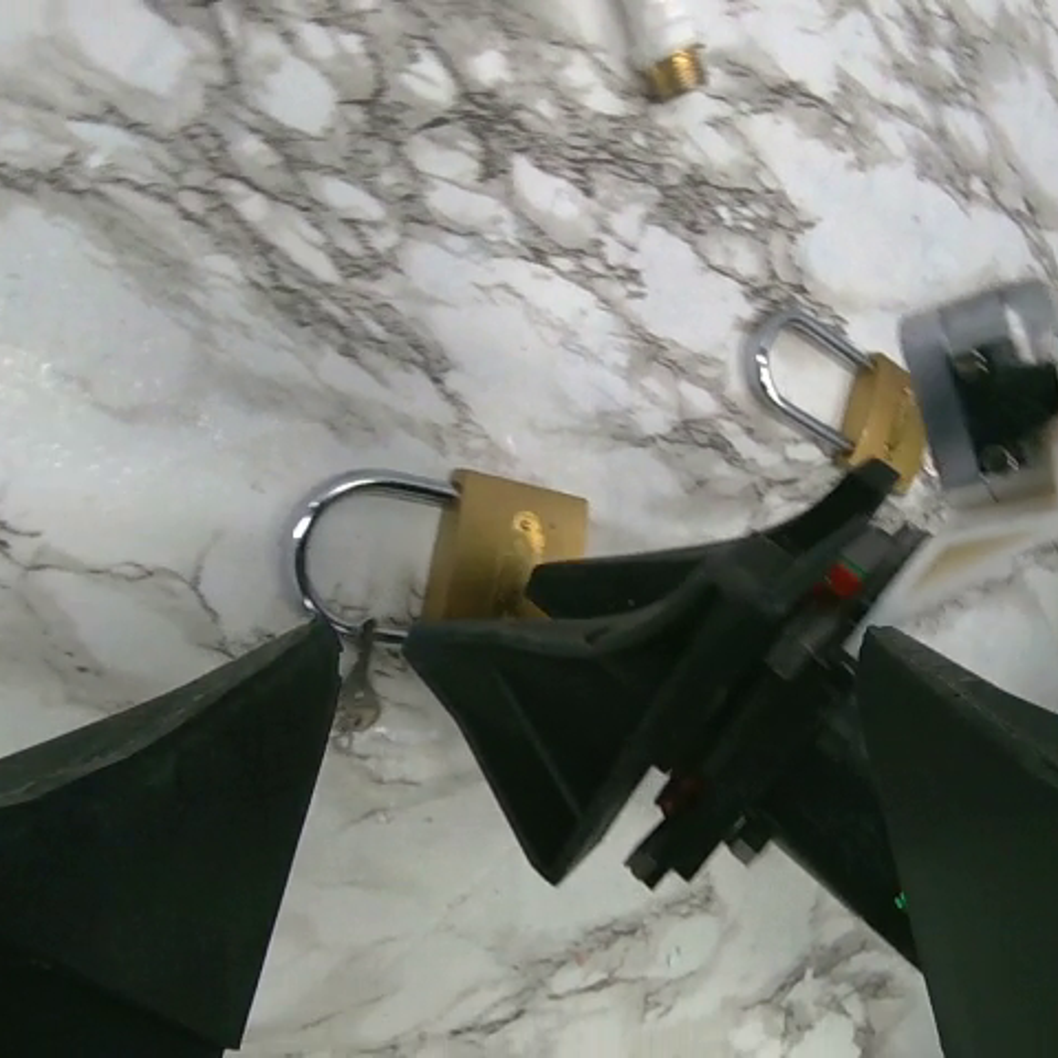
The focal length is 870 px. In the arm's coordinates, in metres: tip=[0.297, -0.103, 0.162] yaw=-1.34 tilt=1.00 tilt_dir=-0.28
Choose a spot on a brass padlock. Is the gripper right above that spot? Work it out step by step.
Brass padlock: at (884, 430)
Going straight down, the gripper lands at: (320, 578)
Gap right in the image ~ 0.254 m
Gap up in the image ~ 0.055 m
Image right, in the arm's axes = (cos(yaw), sin(yaw)) = (cos(-1.34), sin(-1.34)) = (0.229, -0.973)
Image up, in the arm's axes = (-sin(yaw), cos(yaw)) = (0.973, 0.229)
Move = gap right * image right + gap up * image up = 0.254 * (0.229, -0.973) + 0.055 * (0.973, 0.229) = (0.112, -0.235) m
Target = tip + move = (0.297, -0.103) + (0.112, -0.235) = (0.409, -0.338) m
Length of the move = sqrt(0.112**2 + (-0.235)**2) = 0.260 m
Lined up (within 0.02 m)? 0.260 >= 0.02, so no
